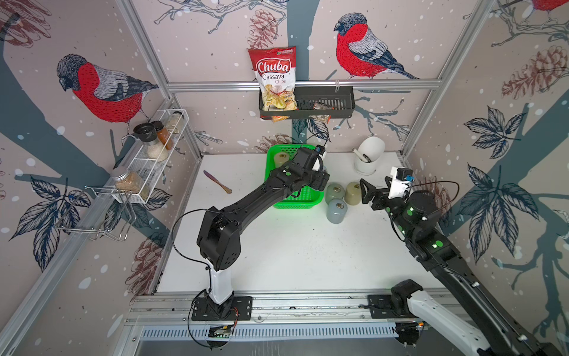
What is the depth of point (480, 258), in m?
0.789
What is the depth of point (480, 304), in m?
0.429
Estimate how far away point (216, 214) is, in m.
0.489
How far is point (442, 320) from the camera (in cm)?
54.1
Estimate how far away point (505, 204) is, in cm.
68.9
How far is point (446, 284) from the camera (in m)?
0.482
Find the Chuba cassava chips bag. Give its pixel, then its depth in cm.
(276, 84), 85.1 cm
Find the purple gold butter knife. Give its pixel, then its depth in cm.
(209, 176), 113.0 cm
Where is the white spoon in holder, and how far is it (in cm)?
(363, 158), 106.5 cm
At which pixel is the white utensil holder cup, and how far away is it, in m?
(374, 147), 1.077 m
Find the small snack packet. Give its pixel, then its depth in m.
(319, 106), 0.925 m
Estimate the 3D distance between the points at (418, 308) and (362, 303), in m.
0.221
